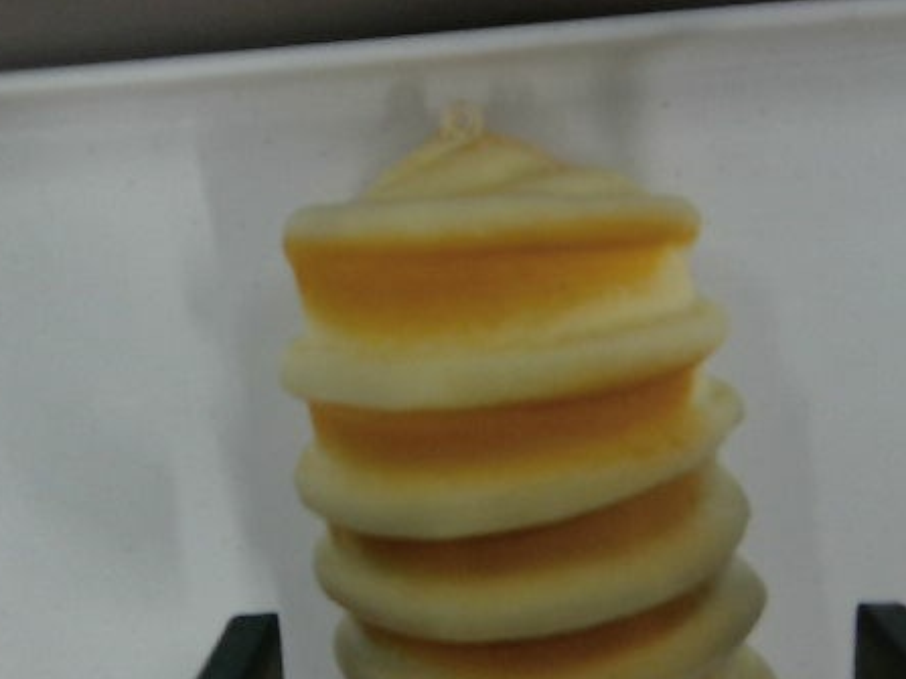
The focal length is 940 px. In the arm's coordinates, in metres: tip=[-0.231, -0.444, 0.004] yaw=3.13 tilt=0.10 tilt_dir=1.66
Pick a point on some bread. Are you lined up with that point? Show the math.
Bread: at (521, 473)
Where the gripper would land: (561, 629)
Offset right in the image ≈ -0.007 m
Offset up in the image ≈ 0.043 m
Image right, in the arm's axes = (cos(yaw), sin(yaw)) = (cos(3.13), sin(3.13)) = (-1.000, 0.012)
Image up, in the arm's axes = (-sin(yaw), cos(yaw)) = (-0.012, -1.000)
Move = offset right · image right + offset up · image up = -0.007 · (-1.000, 0.012) + 0.043 · (-0.012, -1.000) = (0.006, -0.043) m
New position = tip + move = (-0.231, -0.444) + (0.006, -0.043) = (-0.225, -0.487) m
Distance to move = √(0.006² + (-0.043)²) = 0.043 m
Lined up (within 0.02 m)? 0.043 ≥ 0.02, so no
